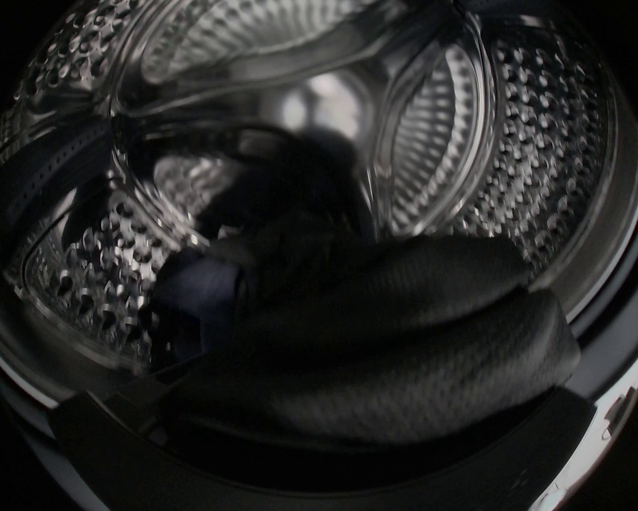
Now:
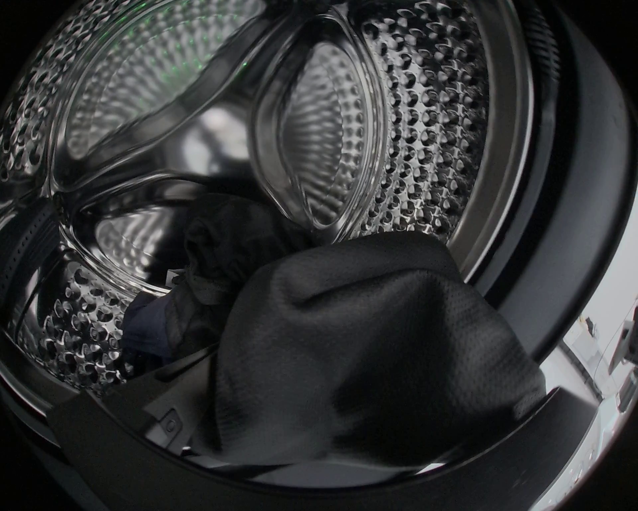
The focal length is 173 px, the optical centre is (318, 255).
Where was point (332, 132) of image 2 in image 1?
[437, 138]
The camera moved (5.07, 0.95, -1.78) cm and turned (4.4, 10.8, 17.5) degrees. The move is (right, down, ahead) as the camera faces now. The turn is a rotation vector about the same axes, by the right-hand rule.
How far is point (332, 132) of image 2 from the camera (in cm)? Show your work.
Same point in image 1: (437, 138)
Lens distortion: too large to triangulate
Depth by eye ≈ 23.0 cm
